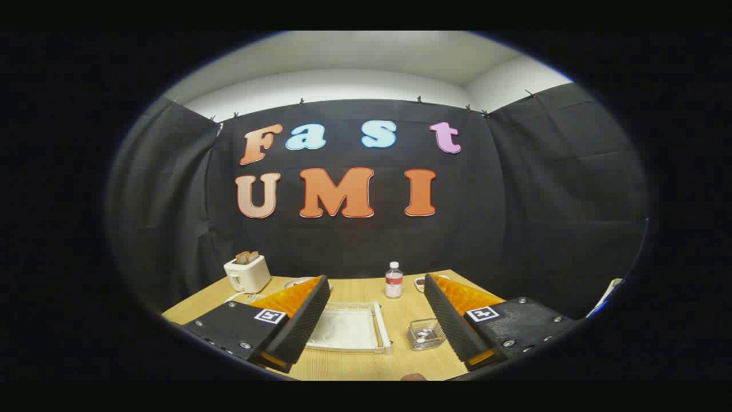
Between the white dish rack at pixel (350, 329) and the cream toaster at pixel (247, 272), the object deeper in the scene is the cream toaster.
The point at (306, 106) appears at a camera distance of 853 millimeters.
Given the point at (325, 81) and the point at (446, 264), the farther one from the lens is the point at (325, 81).
The point at (482, 150) has a depth from the camera of 894 millimeters.
The 3D distance between the cream toaster at pixel (247, 272) and the white dish rack at pixel (350, 329) comes to 438 millimeters.
From the look of it, the point at (245, 106) is 945 millimeters from the camera.
The direct distance between the point at (306, 106) and the point at (325, 81) works out to 468 millimeters.
The picture puts the point at (371, 108) at a depth of 869 millimeters.
